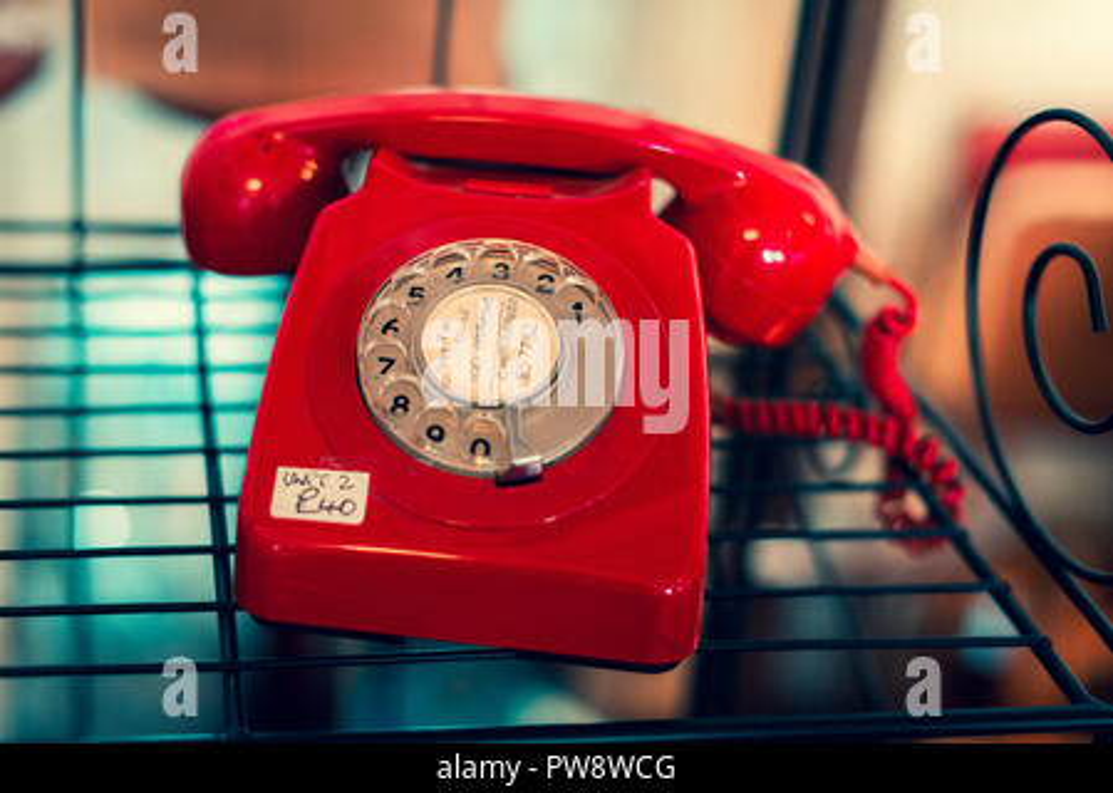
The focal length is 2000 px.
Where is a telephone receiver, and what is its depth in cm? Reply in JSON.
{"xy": [710, 179], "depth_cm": 70.2}
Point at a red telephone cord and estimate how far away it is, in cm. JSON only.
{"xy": [866, 422], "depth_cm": 75.9}
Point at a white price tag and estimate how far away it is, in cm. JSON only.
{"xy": [321, 494], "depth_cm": 61.3}
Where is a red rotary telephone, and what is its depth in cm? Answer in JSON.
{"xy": [482, 442], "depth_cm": 62.9}
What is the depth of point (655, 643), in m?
0.605
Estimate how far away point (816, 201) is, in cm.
70.8
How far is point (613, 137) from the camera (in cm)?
69.5
